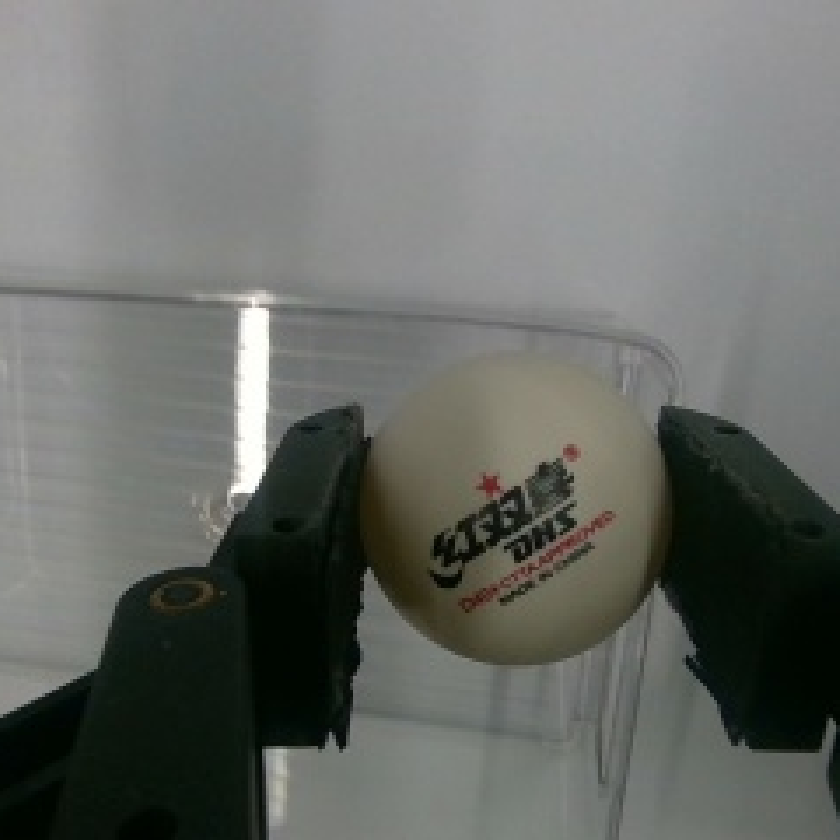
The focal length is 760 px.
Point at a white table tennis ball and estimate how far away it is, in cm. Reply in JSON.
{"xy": [512, 477], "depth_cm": 8.3}
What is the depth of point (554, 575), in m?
0.084
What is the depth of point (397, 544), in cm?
8.8
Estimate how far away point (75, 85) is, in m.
0.231
